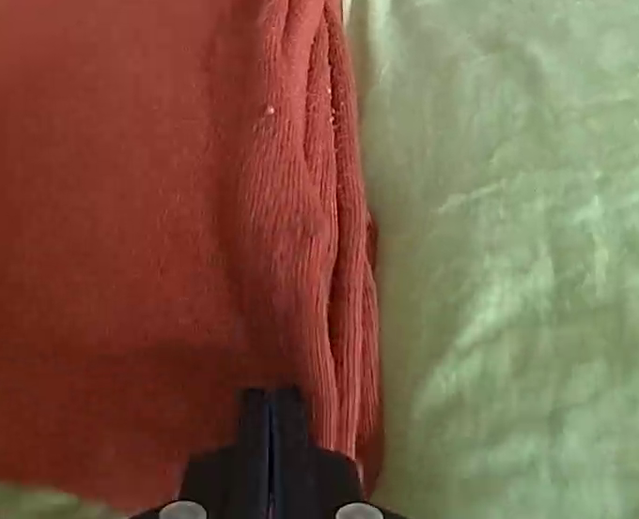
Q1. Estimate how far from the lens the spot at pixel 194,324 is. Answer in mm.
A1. 130 mm

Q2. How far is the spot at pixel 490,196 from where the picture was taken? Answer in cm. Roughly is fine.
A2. 14 cm

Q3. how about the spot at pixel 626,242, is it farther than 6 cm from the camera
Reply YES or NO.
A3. YES

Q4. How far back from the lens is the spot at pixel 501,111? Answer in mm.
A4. 156 mm

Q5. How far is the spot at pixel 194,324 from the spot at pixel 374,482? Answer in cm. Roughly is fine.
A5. 5 cm

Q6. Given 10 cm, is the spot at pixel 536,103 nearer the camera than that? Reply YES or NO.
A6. NO

